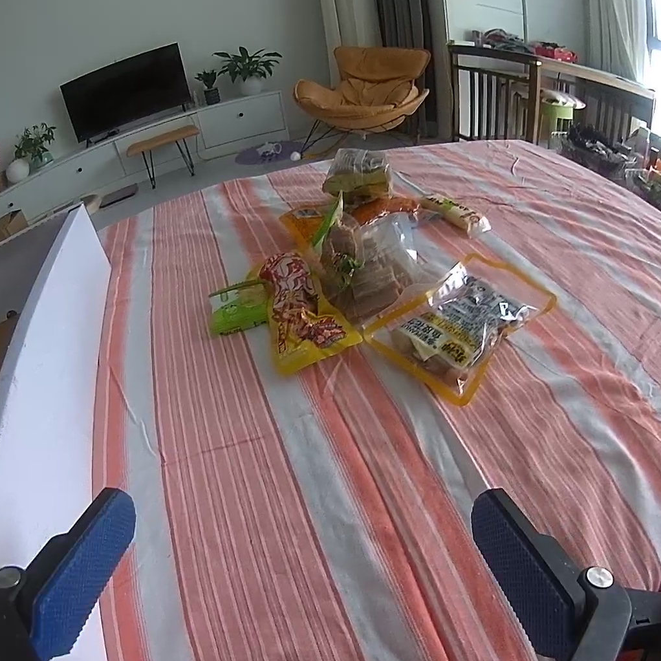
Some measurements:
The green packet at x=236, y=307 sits 34.1 centimeters from the camera.
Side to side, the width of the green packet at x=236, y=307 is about 5.0 centimeters.
